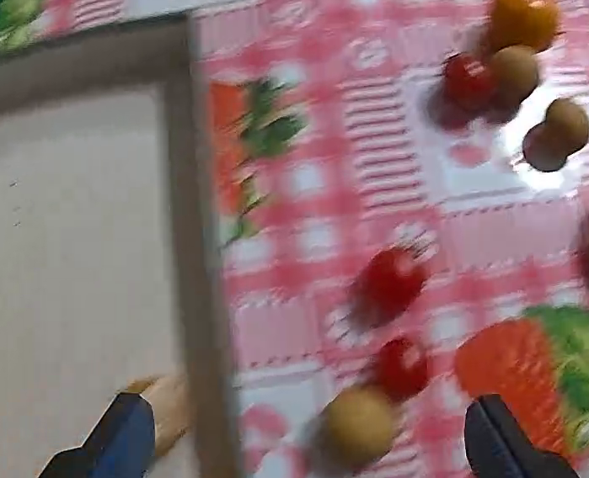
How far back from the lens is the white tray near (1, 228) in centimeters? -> 21.2
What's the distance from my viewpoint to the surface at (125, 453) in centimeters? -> 9.5
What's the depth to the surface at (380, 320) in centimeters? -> 20.1
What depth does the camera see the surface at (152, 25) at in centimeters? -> 20.4
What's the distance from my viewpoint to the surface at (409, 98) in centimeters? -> 22.7
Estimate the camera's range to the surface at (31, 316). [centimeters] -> 20.1
